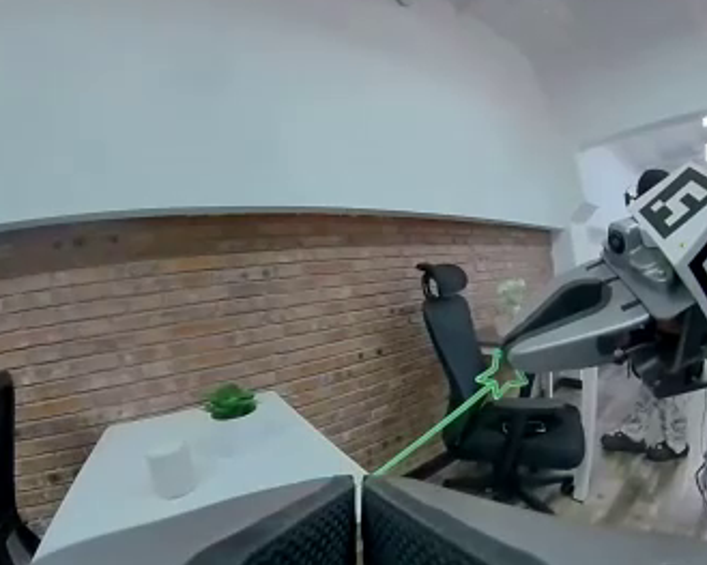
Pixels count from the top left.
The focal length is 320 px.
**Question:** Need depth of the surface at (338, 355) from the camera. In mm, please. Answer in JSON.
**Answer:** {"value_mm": 1413}

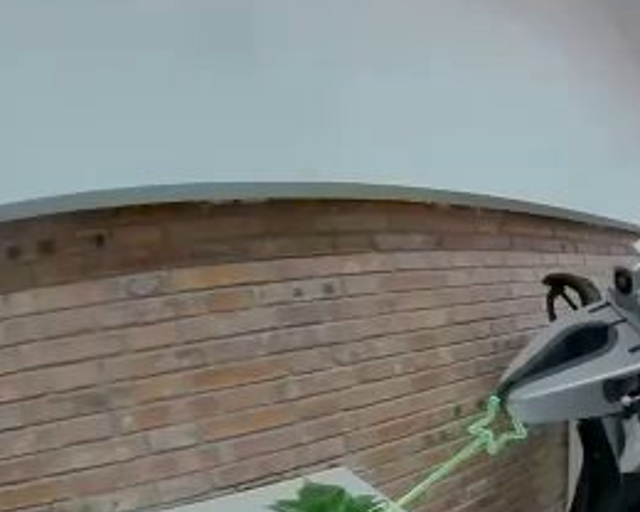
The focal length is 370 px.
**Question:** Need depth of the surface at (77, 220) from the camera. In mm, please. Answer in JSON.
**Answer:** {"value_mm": 771}

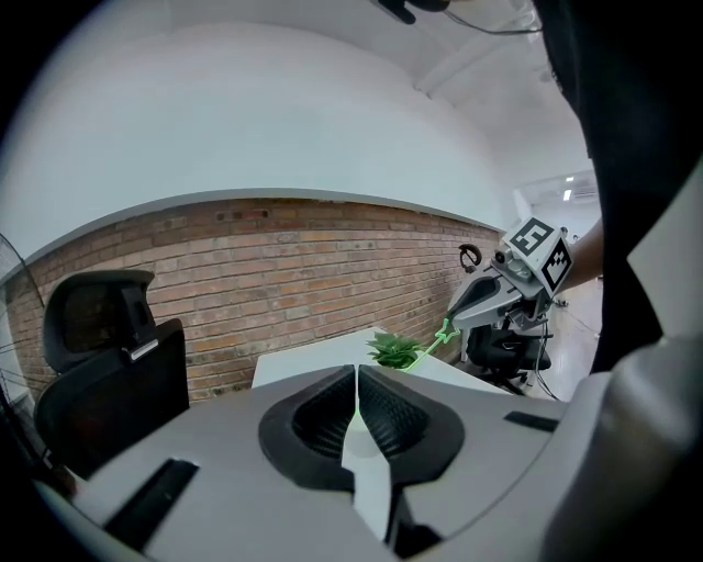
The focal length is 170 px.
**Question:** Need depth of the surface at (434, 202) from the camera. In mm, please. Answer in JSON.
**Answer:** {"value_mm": 1011}

